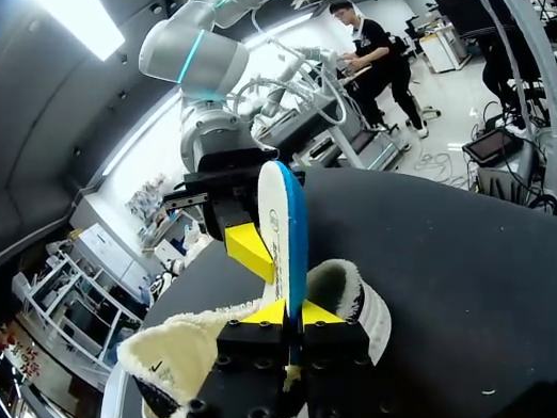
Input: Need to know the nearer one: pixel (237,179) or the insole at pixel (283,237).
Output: The insole at pixel (283,237) is nearer the lens.
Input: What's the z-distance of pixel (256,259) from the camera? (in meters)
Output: The depth is 0.134 m.
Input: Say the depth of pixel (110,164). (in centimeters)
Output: Looks like 372.6 cm.
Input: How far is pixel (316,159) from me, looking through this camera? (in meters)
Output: The depth is 2.108 m.
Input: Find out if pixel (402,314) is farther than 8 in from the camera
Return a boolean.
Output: False
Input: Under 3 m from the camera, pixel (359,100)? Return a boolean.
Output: True
